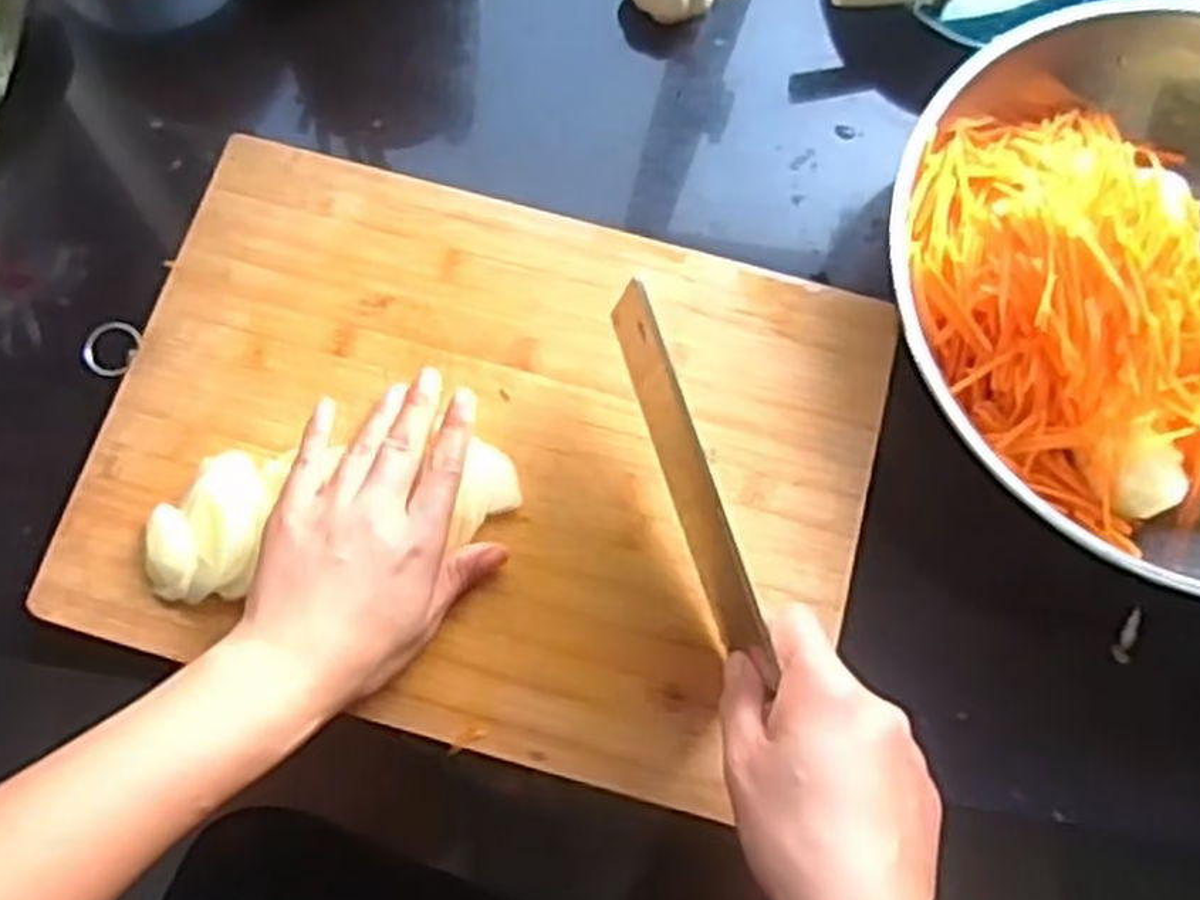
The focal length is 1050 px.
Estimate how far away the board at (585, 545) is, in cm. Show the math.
Opposite edges: (115, 392), (849, 600)
Physical span ≈ 37.8 cm
Span in pixels = sqrt((849 - 115)^2 + (600 - 392)^2) = 763 px
Distance from the camera = focal length * physical span / span in pixels = 1050 * 37.8 / 763 = 52.0 cm
